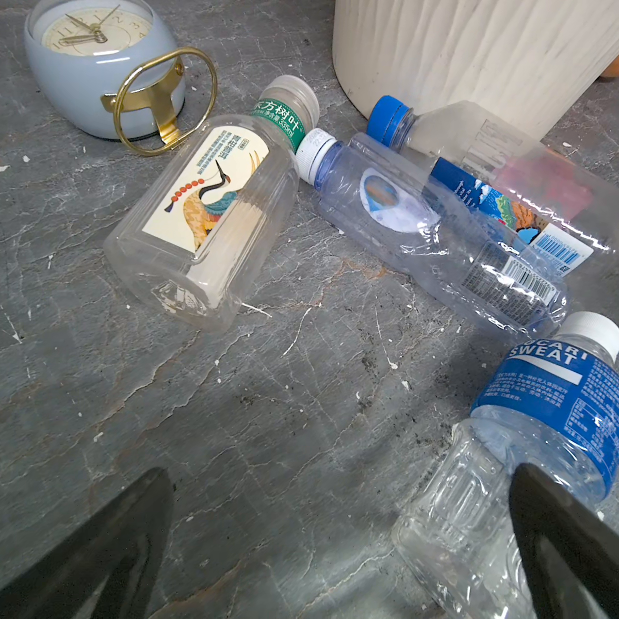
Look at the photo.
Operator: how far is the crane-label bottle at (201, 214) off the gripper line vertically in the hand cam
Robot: Go 4.6 cm up.
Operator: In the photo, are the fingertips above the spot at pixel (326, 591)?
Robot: Yes.
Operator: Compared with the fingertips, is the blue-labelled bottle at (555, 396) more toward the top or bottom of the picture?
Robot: The blue-labelled bottle at (555, 396) is nearer the top of the picture than the fingertips.
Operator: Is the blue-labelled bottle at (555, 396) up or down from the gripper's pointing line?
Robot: To aim directly at the blue-labelled bottle at (555, 396), the end effector must shift, in its own frame, down.
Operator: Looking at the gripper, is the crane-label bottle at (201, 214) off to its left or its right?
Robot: Left.
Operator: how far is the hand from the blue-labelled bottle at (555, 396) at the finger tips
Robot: The fingertips are 11.4 cm from the blue-labelled bottle at (555, 396).
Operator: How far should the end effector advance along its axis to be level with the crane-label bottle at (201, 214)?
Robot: About 9.9 cm along the axis.
